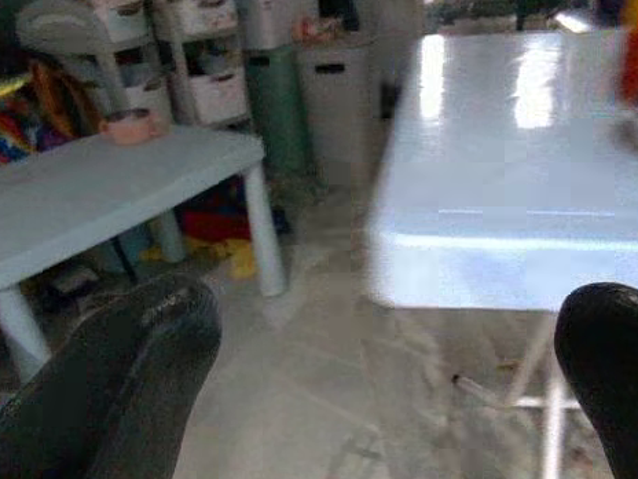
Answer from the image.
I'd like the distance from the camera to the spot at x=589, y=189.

0.320 m

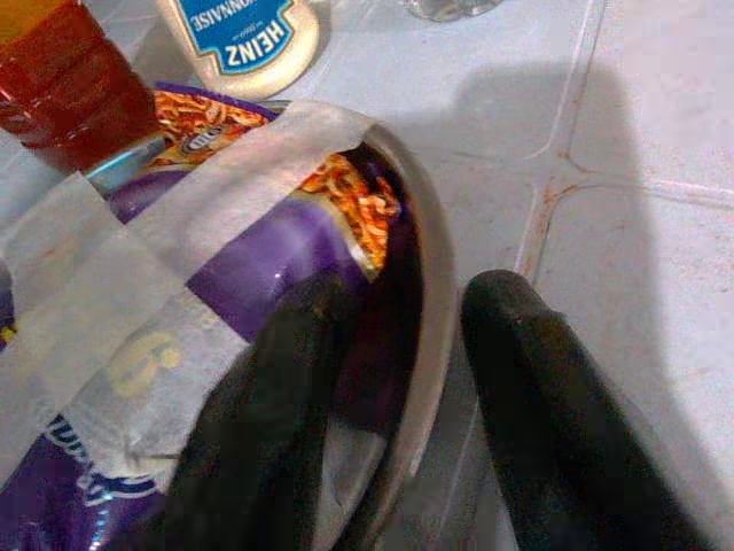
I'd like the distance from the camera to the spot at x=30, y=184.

0.233 m

